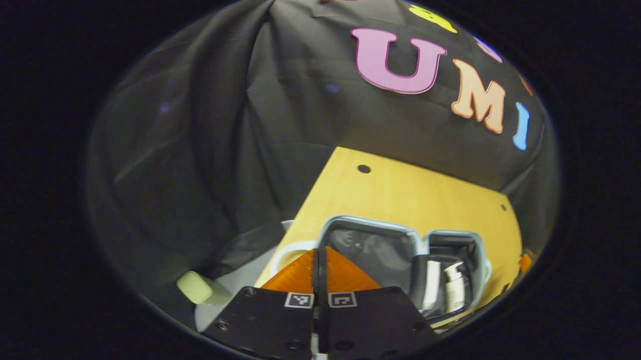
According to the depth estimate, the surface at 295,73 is 45.7 centimeters from the camera.
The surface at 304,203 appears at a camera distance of 44.6 centimeters.
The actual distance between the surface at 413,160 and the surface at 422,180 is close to 12.0 centimeters.
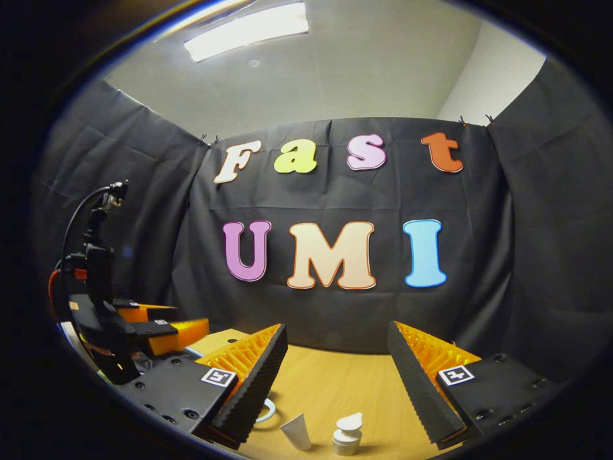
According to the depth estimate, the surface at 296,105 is 232.1 centimeters from the camera.
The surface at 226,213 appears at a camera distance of 107.7 centimeters.
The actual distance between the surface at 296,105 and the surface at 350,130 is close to 189.0 centimeters.
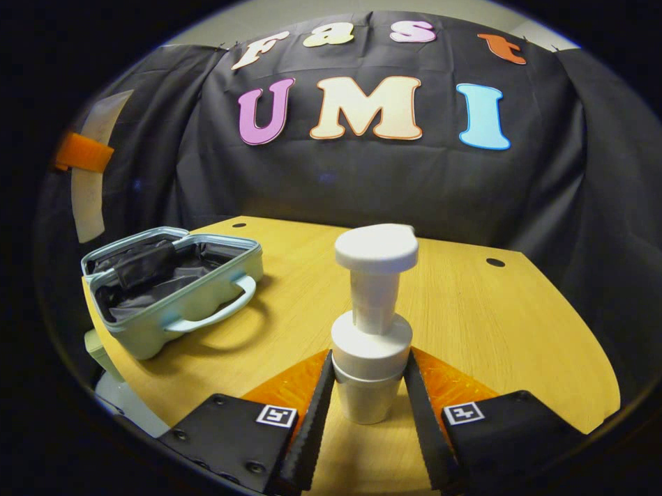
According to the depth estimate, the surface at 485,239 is 59.6 centimeters from the camera.
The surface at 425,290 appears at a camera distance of 38.4 centimeters.
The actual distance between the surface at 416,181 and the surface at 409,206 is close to 9.5 centimeters.
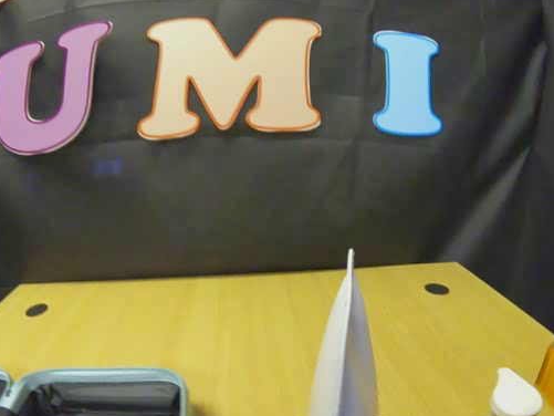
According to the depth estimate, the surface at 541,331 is 45.2 centimeters from the camera.
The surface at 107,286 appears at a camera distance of 69.4 centimeters.
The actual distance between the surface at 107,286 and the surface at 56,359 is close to 27.2 centimeters.
